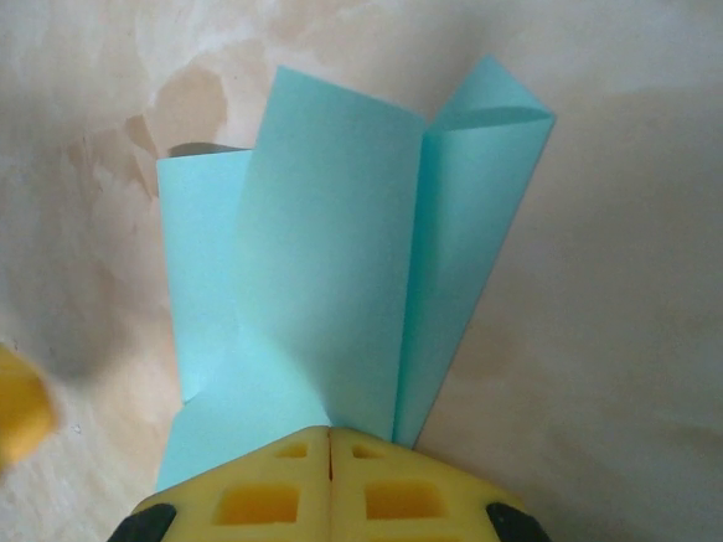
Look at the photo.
camera to the paper located at (332, 249) distance pls
[inches] Digits only.
3.3
What two moves in the plane at right angles to the fingers would put the TCP in line with the paper located at (332, 249)? [inches] Digits only. Use signs: + is right and up.
(0.0, 1.5)
